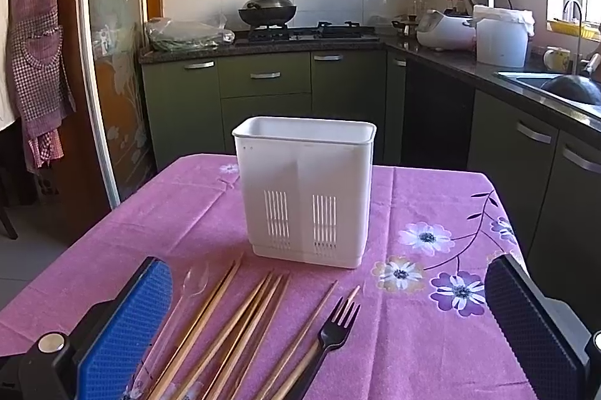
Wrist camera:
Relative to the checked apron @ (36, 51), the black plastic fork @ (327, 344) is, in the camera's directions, 41.3 inches to the right, 21.9 inches down and 29.9 inches back.
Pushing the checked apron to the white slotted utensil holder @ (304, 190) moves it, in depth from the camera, closer
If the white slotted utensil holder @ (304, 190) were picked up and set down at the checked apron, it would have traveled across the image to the left.
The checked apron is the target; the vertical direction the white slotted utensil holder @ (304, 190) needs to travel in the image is up.
